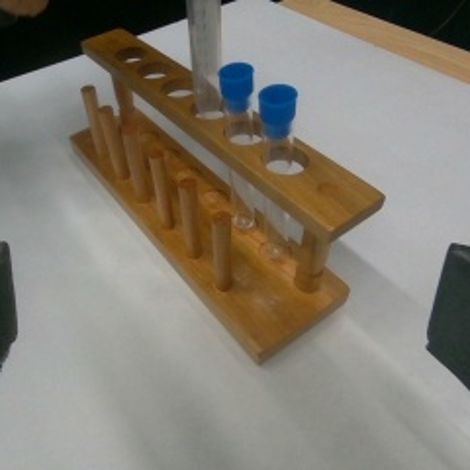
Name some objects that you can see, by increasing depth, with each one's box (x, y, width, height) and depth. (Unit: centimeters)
1. test tube with blue cap: [258, 84, 40, 176], 18.3 cm
2. test tube with blue cap: [219, 63, 41, 168], 19.4 cm
3. clear glass tube: [264, 133, 30, 41], 19.6 cm
4. clear glass tube: [225, 106, 35, 125], 22.2 cm
5. clear glass tube: [186, 0, 35, 119], 23.5 cm
6. clear glass tube: [260, 198, 30, 62], 25.4 cm
7. wooden test tube rack: [70, 29, 314, 335], 29.2 cm

